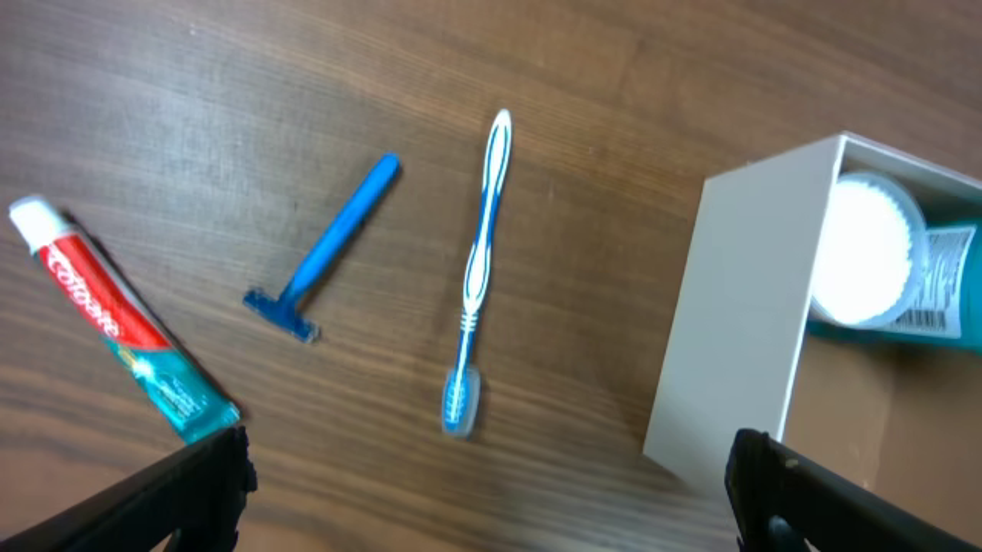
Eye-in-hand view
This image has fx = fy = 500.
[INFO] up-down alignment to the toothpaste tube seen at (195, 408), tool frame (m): 0.101 down
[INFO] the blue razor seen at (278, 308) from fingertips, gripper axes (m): 0.112 left; 0.058 down; 0.157 forward
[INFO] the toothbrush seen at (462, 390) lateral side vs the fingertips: left
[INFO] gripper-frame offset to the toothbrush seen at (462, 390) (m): 0.015 left; 0.103 down; 0.147 forward
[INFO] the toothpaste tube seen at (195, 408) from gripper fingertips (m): 0.224
